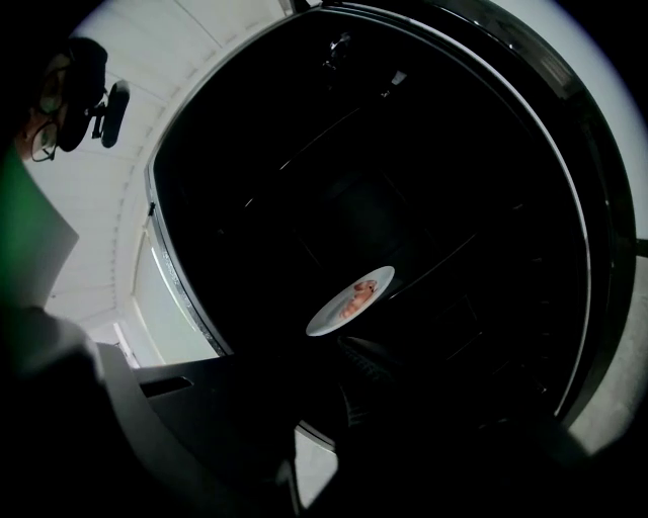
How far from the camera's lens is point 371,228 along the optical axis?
37.8 cm

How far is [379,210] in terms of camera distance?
1.210 feet

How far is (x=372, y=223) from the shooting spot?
376 millimetres

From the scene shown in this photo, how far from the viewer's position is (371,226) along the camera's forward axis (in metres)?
0.377

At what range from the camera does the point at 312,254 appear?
41.7 centimetres
